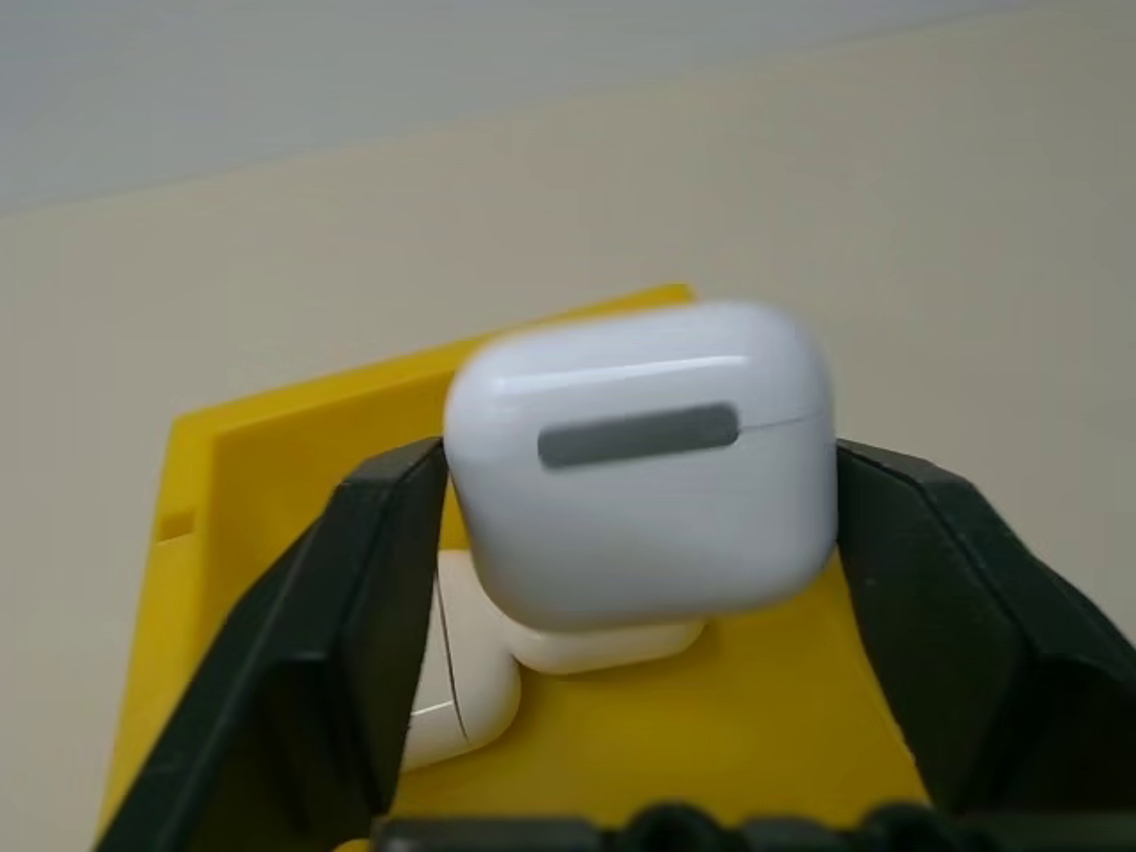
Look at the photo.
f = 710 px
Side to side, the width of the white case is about 47mm.
